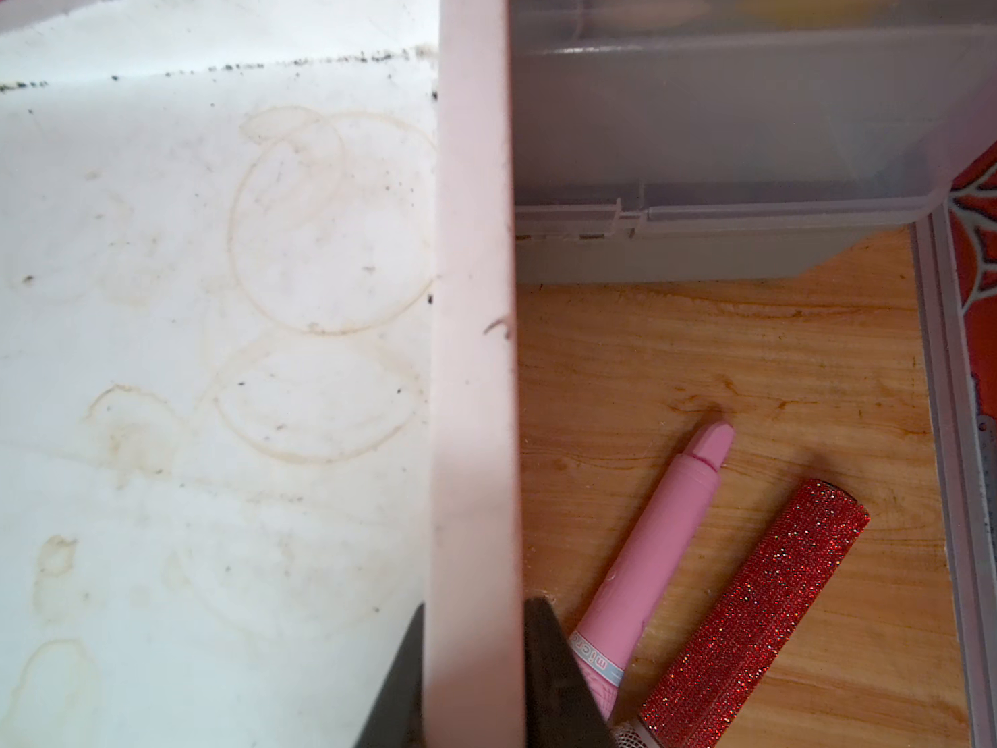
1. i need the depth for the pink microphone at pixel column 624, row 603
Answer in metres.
Approximately 0.287 metres
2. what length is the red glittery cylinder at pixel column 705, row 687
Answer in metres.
Approximately 0.182 metres
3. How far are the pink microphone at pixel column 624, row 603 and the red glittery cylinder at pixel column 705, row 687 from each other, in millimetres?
Approximately 60 millimetres
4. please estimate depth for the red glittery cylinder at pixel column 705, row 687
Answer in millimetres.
Approximately 269 millimetres
